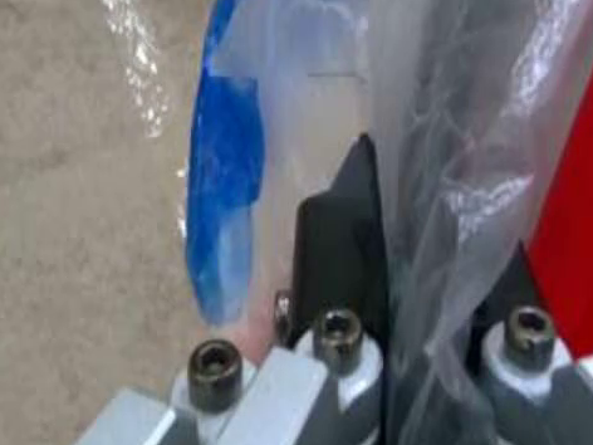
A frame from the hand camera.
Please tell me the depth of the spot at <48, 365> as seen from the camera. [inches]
19.8 inches
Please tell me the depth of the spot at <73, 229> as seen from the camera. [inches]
21.4 inches
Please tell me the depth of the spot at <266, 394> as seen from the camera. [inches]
3.1 inches
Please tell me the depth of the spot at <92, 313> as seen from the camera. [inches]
20.7 inches
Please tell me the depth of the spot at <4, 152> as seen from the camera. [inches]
21.5 inches
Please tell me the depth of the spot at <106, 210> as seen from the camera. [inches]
21.9 inches
